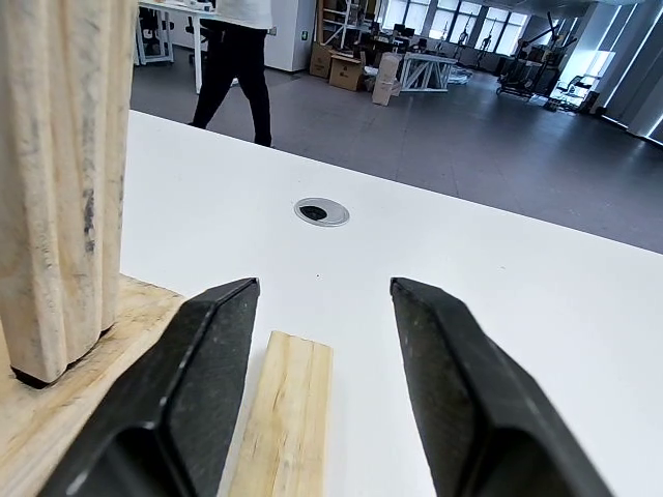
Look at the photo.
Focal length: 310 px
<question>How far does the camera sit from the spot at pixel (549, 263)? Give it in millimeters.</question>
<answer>Approximately 324 millimeters</answer>
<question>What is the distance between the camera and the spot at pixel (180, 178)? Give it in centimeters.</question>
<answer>Approximately 33.4 centimeters</answer>
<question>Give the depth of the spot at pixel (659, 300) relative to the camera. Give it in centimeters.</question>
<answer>Approximately 30.3 centimeters</answer>
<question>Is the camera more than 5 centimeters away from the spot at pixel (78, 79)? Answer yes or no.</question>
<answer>Yes</answer>
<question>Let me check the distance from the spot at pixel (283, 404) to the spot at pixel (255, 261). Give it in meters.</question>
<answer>Approximately 0.133 meters</answer>
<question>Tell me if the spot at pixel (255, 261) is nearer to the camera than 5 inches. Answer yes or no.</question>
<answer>No</answer>
